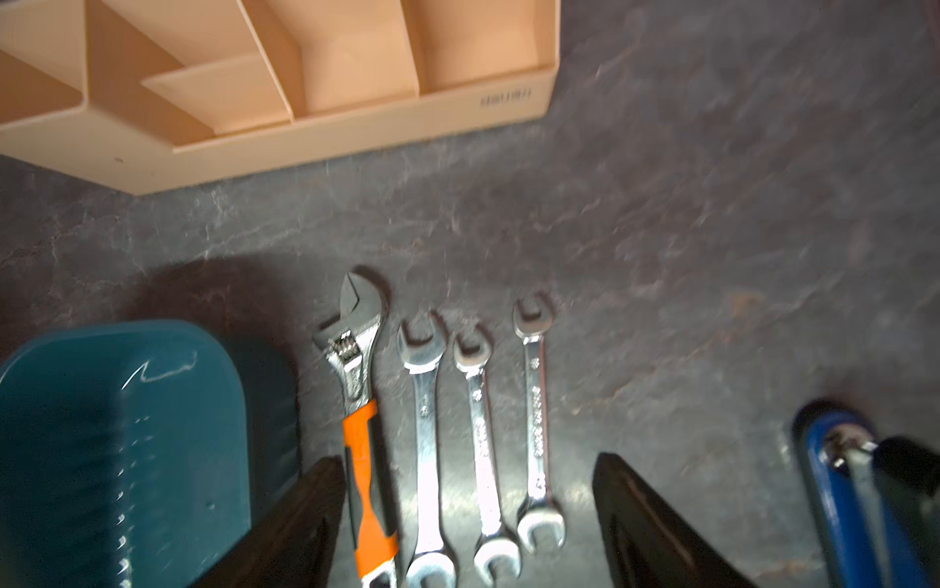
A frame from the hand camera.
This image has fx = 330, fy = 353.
Input: Sideways, where's the adjustable wrench @ (361, 432) compared to the fingertips in centimetres?
Output: left: 7.0 centimeters
Input: how far is the adjustable wrench @ (361, 432) in front of gripper along the direction its pointing
Report lengths in centimetres.
Output: roughly 9.3 centimeters
